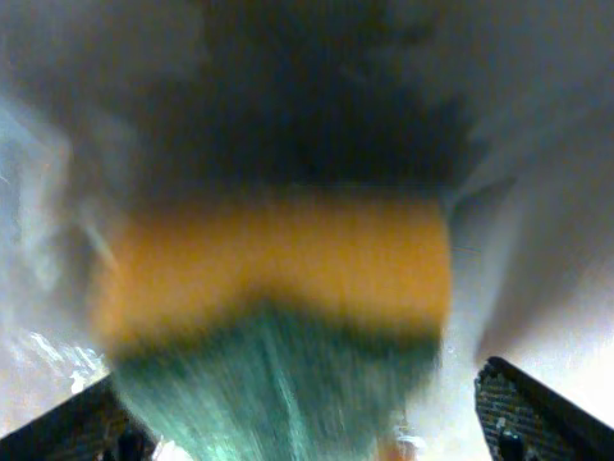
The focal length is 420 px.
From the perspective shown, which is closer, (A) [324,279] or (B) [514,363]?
(A) [324,279]

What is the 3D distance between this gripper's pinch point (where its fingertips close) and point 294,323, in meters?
0.037

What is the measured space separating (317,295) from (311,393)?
0.018 m

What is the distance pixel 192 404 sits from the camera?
0.226ft

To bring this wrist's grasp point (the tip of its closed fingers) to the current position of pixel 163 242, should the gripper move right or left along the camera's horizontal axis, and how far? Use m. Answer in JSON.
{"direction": "left", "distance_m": 0.025}

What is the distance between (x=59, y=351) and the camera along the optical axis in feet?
0.291

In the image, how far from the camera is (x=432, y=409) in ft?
0.342

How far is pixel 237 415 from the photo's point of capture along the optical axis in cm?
7.0

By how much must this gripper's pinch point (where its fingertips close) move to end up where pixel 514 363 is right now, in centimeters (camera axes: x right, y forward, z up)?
(4.8, 0.2, 0.2)

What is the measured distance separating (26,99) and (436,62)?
0.202ft

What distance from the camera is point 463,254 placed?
0.264 ft

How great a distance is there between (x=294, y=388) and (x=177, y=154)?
4.3 cm

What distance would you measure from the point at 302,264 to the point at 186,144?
0.027 meters

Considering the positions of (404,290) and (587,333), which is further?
(587,333)

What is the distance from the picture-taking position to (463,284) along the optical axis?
0.085 meters

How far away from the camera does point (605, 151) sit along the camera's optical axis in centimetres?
7.0

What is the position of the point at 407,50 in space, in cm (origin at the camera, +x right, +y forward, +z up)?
(1.5, 6.1, 2.7)

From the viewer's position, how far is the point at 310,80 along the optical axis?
0.063m

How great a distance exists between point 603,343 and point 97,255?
0.367ft

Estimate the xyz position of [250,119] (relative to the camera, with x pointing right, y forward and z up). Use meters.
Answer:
(-0.009, 0.065, 0.017)

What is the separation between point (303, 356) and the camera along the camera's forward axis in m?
0.066

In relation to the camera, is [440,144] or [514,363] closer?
[440,144]

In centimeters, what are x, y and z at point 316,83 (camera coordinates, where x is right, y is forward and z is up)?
(0.1, 6.3, 2.2)

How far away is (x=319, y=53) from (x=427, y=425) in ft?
0.312
